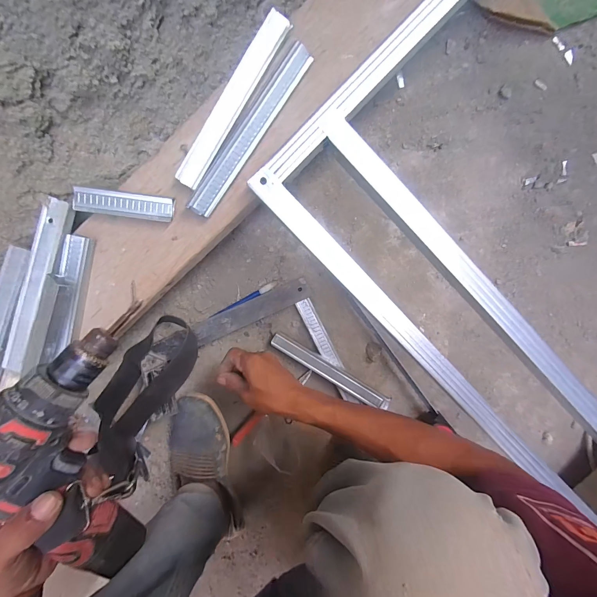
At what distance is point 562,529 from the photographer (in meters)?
0.21

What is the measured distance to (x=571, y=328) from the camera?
585 millimetres

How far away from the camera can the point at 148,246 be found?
0.38 metres

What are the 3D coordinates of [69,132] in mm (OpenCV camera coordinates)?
(-247, -179, 330)

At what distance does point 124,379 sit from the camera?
509 mm

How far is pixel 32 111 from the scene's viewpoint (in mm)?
286

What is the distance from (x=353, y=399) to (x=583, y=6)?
0.84 meters

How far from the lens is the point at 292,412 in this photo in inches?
14.73

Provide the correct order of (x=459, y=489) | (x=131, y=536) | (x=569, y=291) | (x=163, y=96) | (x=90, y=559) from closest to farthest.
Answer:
(x=459, y=489) → (x=90, y=559) → (x=131, y=536) → (x=163, y=96) → (x=569, y=291)

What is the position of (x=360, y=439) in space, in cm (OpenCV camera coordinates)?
(7.2, 16.4, 35.6)

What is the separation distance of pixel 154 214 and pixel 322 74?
26.7 centimetres

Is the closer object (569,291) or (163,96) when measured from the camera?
(163,96)

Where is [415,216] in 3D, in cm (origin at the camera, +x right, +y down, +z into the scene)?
(14.3, -10.0, 37.2)

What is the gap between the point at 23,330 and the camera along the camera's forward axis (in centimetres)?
36.5

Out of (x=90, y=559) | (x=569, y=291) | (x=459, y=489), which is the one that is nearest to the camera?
(x=459, y=489)

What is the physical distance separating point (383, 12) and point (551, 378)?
1.683ft

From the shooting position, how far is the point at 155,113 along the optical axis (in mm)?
386

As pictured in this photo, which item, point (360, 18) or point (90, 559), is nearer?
point (90, 559)

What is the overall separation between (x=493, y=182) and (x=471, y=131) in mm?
100

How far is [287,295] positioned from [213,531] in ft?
1.19

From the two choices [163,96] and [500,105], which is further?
[500,105]

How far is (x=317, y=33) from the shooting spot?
1.224 ft

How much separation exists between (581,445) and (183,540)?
684 mm
